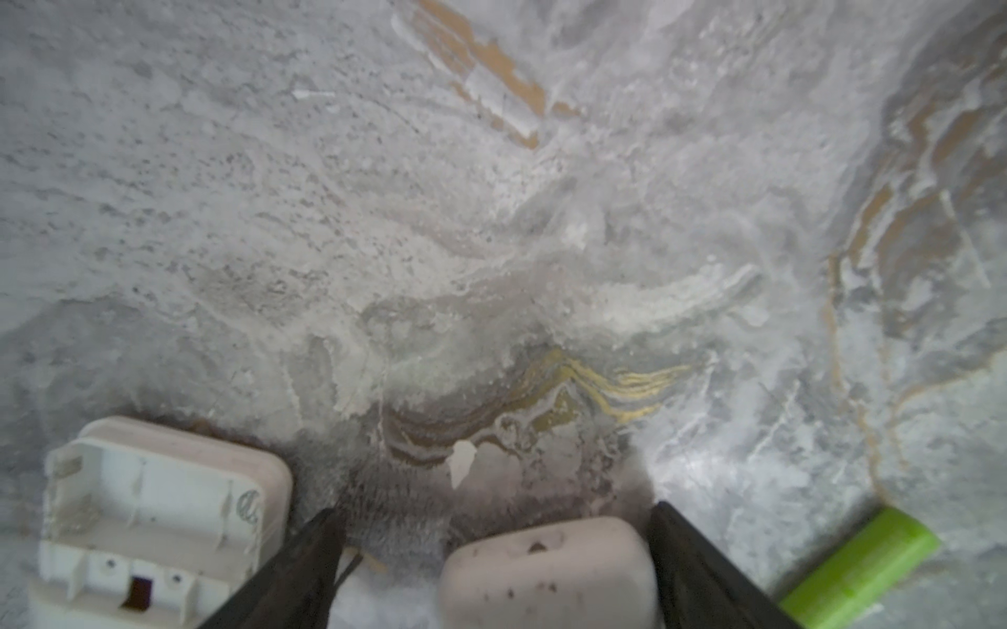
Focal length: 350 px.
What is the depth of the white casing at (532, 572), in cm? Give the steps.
Physical span: about 5.0 cm
Edges: (442, 572), (654, 572)
Span in the image = 654 - 442 = 212 px
Distance = focal length * physical span / span in the image = 350 * 5.0 / 212 = 8.3 cm
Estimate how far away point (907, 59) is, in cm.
8.1
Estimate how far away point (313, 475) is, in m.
0.096
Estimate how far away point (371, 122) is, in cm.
8.4
